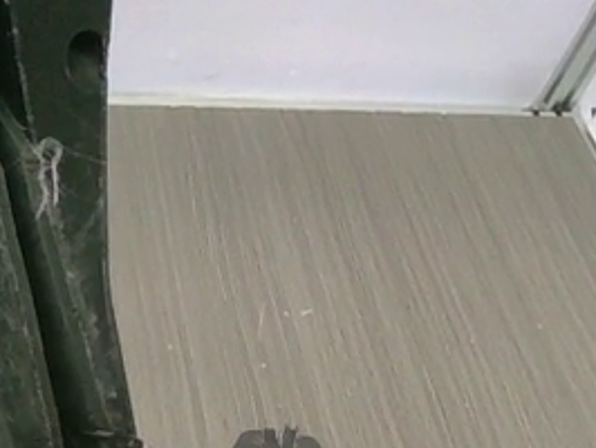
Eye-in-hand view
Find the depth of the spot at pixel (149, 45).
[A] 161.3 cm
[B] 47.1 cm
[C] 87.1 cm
C
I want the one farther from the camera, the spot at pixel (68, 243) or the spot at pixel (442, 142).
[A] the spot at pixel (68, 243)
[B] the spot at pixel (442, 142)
B
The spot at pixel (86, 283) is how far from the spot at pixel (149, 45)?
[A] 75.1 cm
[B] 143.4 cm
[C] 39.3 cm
A
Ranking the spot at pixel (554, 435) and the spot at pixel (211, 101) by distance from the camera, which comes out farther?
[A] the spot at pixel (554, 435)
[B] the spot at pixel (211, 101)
B
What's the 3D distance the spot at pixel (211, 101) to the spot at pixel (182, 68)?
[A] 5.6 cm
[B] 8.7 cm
A
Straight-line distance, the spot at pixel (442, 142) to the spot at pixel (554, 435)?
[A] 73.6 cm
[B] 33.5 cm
B
